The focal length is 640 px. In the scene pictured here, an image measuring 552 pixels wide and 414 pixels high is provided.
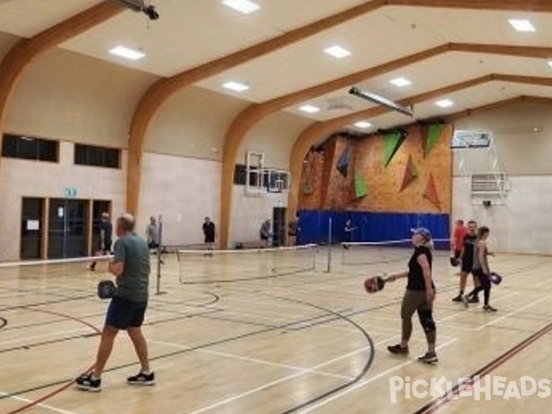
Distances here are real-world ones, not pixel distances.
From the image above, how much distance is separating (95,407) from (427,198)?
113 ft

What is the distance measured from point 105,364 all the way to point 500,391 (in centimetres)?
454

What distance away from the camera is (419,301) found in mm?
8467

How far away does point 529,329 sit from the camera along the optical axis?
36.7ft

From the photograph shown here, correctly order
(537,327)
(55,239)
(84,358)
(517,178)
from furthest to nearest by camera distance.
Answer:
(517,178) → (55,239) → (537,327) → (84,358)

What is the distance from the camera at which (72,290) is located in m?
15.0

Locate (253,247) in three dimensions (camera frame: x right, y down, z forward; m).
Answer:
(-1.15, 2.09, 33.29)

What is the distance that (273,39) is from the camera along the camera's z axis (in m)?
22.0

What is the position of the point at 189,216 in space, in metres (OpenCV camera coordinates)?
(-4.05, 0.46, 29.66)

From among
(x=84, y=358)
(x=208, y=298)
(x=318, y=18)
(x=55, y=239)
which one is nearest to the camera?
(x=84, y=358)

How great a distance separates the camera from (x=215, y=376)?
739 cm

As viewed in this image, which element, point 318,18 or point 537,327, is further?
point 318,18

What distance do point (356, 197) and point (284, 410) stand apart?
35.8 metres

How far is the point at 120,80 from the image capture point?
24422 millimetres

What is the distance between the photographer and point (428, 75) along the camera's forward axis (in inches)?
1117

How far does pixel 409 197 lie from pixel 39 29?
25.6 meters

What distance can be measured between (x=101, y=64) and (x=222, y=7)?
643 centimetres

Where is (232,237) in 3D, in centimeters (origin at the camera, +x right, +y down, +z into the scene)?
(-222, 154, 3220)

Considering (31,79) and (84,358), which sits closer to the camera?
(84,358)

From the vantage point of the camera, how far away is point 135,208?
26.6 metres

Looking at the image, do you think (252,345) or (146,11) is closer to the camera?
(252,345)

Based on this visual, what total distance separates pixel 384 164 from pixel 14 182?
79.2ft

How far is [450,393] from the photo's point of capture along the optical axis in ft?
22.7
